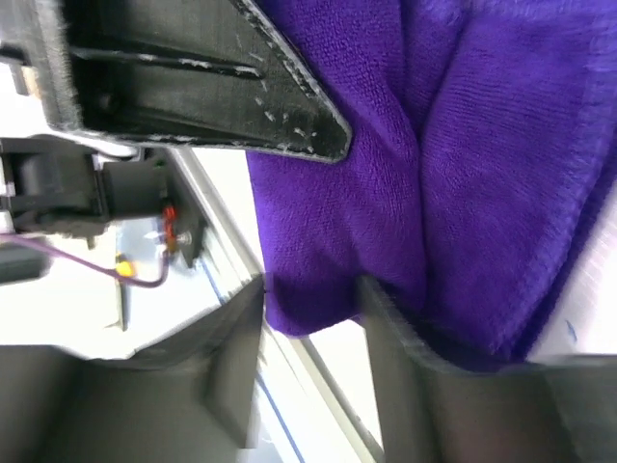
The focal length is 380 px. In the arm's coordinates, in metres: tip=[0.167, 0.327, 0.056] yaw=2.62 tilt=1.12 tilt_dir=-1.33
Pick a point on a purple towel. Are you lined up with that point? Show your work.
Purple towel: at (476, 103)
Going straight down, the gripper lands at: (312, 283)
Error right in the picture ≈ 0.047 m
Error up in the picture ≈ 0.064 m
Picture right, in the arm's axes = (cos(yaw), sin(yaw)) = (cos(2.62), sin(2.62)) = (-0.867, 0.498)
Picture up, in the arm's axes = (-sin(yaw), cos(yaw)) = (-0.498, -0.867)
Move = error right × picture right + error up × picture up = 0.047 × (-0.867, 0.498) + 0.064 × (-0.498, -0.867) = (-0.073, -0.032) m
Target = tip + move = (0.167, 0.327) + (-0.073, -0.032) = (0.094, 0.295) m
Length of the move = √((-0.073)² + (-0.032)²) = 0.080 m
Lined up (within 0.02 m)? 0.080 ≥ 0.02, so no
